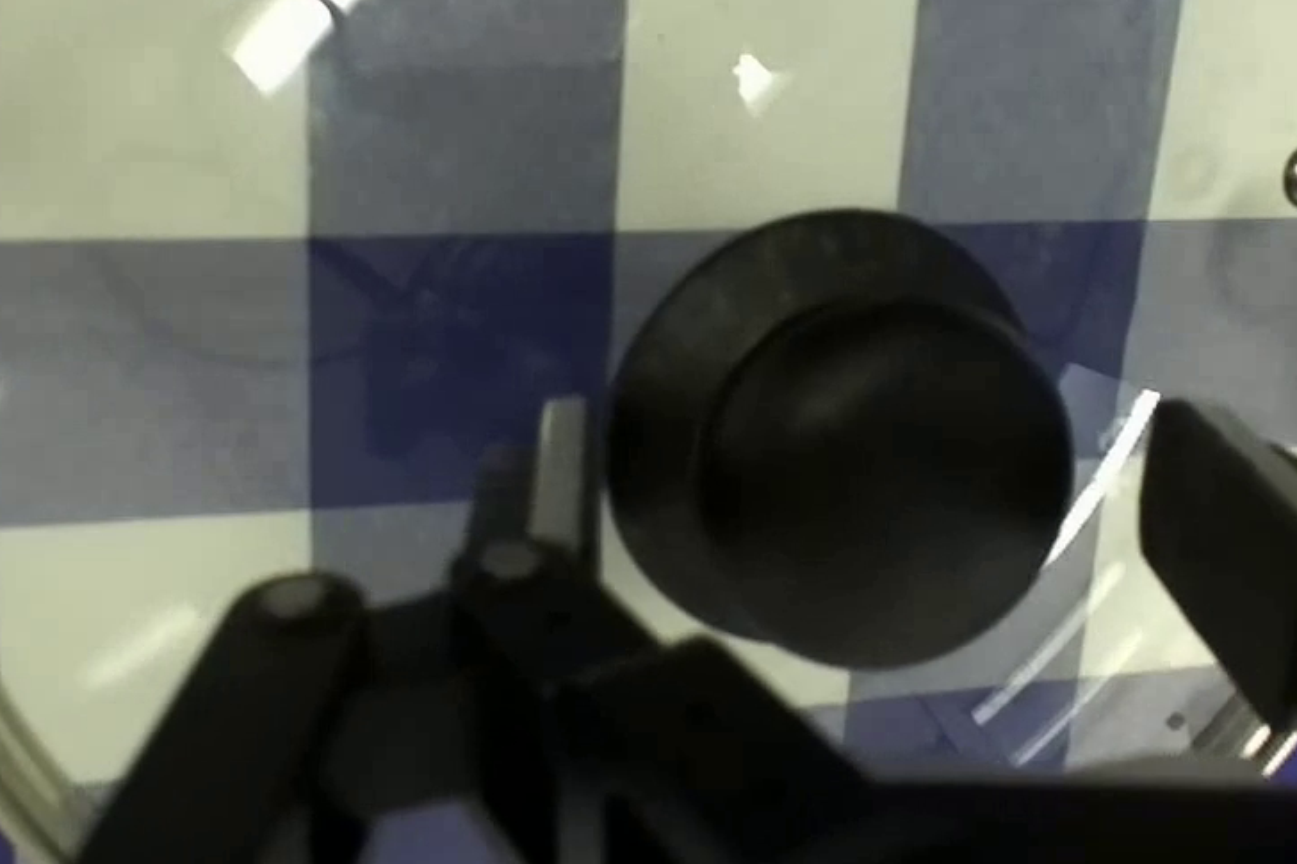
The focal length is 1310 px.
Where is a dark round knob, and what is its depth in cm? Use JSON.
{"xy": [838, 455], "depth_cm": 15.7}
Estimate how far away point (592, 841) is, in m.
0.101
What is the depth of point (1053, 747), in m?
0.238
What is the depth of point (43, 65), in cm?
17.4
